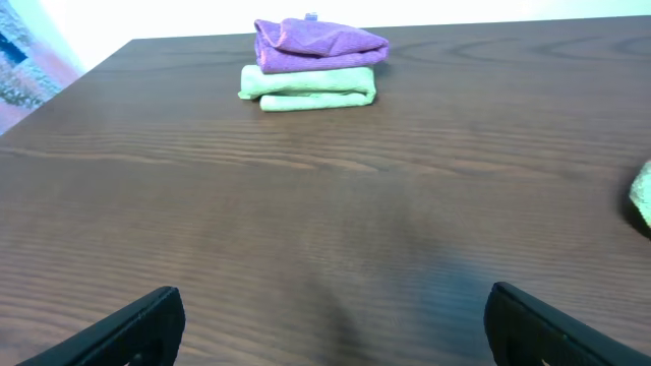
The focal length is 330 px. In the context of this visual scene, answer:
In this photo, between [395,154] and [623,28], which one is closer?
[395,154]

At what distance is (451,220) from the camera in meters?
0.270

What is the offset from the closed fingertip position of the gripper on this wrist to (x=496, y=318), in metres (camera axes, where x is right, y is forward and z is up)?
(0.043, -0.014, 0.000)

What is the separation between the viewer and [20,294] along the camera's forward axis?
267mm

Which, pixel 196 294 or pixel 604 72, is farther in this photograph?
pixel 604 72

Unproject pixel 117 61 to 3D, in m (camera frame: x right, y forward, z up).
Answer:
(-0.378, 0.586, 0.220)

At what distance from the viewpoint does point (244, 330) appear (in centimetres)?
22.6

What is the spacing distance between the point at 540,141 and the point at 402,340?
24.0 cm

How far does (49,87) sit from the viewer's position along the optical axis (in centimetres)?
71.9

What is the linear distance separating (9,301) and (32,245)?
57mm

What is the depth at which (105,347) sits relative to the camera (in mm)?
66

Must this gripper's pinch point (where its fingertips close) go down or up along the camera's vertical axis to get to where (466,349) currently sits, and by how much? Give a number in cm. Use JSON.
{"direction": "down", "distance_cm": 6.8}

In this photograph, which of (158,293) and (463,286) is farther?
(463,286)

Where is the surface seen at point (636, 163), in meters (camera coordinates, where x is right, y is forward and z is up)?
(0.271, 0.287, 0.018)

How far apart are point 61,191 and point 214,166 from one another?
0.168 m

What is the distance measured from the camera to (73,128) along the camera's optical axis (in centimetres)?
44.1

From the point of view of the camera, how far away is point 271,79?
0.387 m

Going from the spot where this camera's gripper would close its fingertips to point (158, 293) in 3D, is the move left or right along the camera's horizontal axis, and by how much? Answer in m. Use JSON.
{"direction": "left", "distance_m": 0.044}

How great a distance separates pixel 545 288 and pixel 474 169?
119 mm

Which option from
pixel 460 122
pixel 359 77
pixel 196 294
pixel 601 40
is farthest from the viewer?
pixel 601 40

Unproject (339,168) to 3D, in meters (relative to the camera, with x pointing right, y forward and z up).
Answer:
(0.011, 0.328, 0.015)

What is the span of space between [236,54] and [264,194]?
0.338 metres

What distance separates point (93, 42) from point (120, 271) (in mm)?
654

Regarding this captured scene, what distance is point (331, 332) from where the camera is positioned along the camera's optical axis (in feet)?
0.717

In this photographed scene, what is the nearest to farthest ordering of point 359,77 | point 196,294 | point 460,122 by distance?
point 196,294, point 460,122, point 359,77

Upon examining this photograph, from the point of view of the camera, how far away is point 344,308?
228mm

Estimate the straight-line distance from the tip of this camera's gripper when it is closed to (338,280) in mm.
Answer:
154
